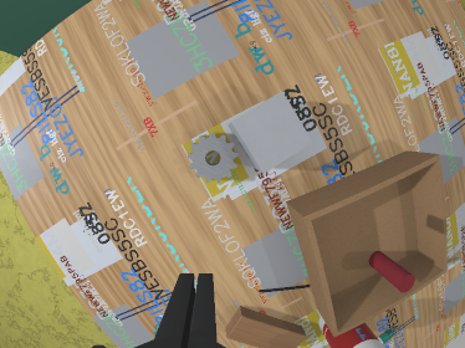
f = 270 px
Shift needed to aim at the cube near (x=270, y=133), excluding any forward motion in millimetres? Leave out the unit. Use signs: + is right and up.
[48, 67]

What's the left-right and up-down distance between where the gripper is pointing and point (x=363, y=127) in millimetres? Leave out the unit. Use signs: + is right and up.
[159, 80]

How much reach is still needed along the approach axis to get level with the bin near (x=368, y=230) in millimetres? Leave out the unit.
151

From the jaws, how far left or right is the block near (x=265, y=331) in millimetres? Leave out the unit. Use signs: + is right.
59

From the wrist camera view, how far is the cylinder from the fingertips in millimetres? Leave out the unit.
222

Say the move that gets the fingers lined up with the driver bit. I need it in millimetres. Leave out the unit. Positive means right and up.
[79, -94]

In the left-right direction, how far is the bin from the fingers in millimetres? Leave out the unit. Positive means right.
174

